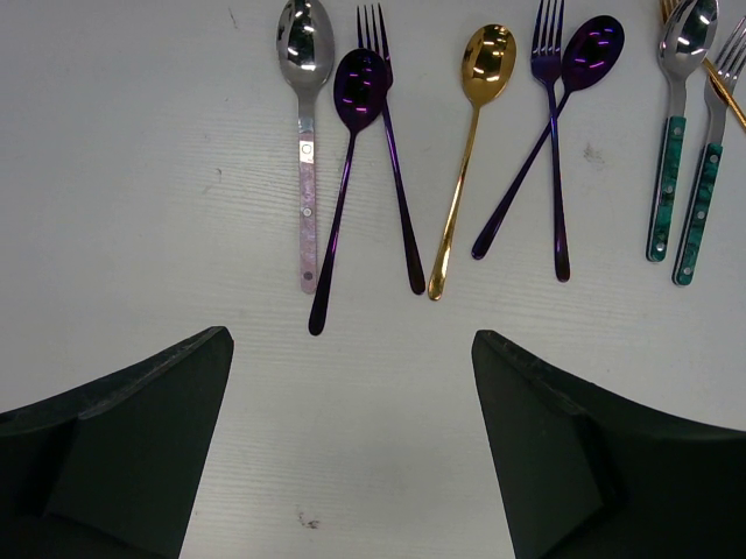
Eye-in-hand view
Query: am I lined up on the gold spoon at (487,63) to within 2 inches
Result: no
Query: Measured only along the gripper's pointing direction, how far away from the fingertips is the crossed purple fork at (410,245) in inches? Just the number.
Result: 6.3
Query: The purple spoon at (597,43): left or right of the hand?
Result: right
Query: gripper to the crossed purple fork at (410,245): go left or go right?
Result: right
